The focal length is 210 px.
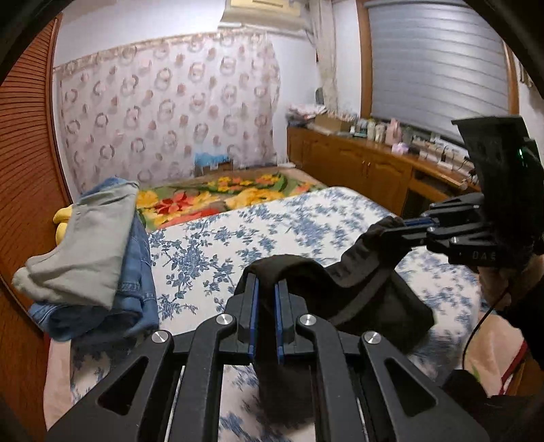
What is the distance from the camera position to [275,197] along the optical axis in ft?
3.702

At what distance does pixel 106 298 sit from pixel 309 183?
4.136 feet

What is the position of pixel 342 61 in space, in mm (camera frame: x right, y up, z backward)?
(805, 1778, -1579)

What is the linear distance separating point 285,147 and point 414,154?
1474mm

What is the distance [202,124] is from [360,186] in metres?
1.569

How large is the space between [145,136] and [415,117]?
94.54 inches

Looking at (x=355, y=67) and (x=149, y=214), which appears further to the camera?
(x=355, y=67)

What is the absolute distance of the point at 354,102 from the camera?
1.690 meters

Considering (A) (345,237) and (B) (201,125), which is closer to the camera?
(A) (345,237)

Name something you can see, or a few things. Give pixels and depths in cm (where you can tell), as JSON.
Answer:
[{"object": "wooden cabinet", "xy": [372, 168], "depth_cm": 132.5}, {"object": "blue-flowered bedsheet", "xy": [258, 231], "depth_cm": 39.1}, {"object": "flowered blanket", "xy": [221, 194], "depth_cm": 118.8}, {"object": "wooden wardrobe", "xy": [27, 177]}]

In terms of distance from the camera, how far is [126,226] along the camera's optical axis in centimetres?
22.6

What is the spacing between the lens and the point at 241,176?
4.703 feet

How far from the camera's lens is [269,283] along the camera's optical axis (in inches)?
4.26

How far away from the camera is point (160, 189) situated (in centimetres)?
127.5

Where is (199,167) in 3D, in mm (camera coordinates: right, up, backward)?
(-651, 599, -1913)

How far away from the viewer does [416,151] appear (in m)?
1.215

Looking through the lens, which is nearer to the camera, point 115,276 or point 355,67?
point 115,276

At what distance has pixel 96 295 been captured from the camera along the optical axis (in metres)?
0.139
